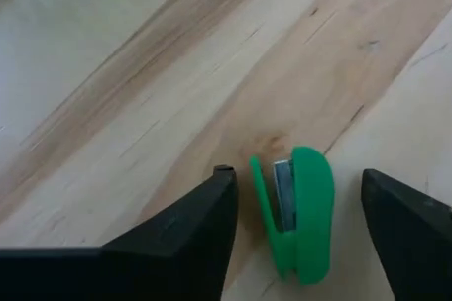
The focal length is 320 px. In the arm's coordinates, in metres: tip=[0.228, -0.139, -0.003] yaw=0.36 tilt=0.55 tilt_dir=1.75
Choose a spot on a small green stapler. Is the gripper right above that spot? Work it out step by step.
Small green stapler: at (298, 212)
Spot straight below the gripper: (301, 181)
Offset right in the picture ~ -0.003 m
Offset up in the picture ~ -0.010 m
Picture right, in the arm's axes = (cos(yaw), sin(yaw)) = (cos(0.36), sin(0.36)) = (0.936, 0.352)
Picture up, in the arm's axes = (-sin(yaw), cos(yaw)) = (-0.352, 0.936)
Move = offset right * picture right + offset up * picture up = -0.003 * (0.936, 0.352) + (-0.010) * (-0.352, 0.936) = (0.001, -0.010) m
Target = tip + move = (0.228, -0.139) + (0.001, -0.010) = (0.229, -0.149) m
Length of the move = sqrt(0.001**2 + (-0.010)**2) = 0.010 m
Lined up (within 0.02 m)? 0.010 < 0.02, so yes
